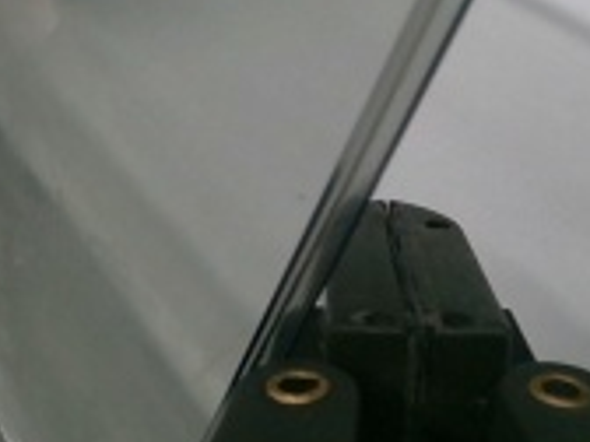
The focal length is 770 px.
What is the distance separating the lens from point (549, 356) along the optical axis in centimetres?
14.3

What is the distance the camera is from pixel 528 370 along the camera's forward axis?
71 mm

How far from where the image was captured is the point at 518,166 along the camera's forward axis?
168 mm

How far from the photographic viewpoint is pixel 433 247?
0.091 metres

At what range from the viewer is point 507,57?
0.187 metres

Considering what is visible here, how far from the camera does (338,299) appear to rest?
8.1 centimetres

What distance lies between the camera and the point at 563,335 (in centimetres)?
14.4

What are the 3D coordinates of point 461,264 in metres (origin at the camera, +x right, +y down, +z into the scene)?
(0.019, 0.005, 0.087)

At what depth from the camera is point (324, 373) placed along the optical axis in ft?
0.233

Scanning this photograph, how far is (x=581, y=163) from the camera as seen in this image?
16.5cm

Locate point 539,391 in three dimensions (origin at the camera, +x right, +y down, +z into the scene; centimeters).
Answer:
(2.2, 1.5, 6.8)

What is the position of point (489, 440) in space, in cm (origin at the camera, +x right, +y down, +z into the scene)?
(1.8, 2.0, 7.0)
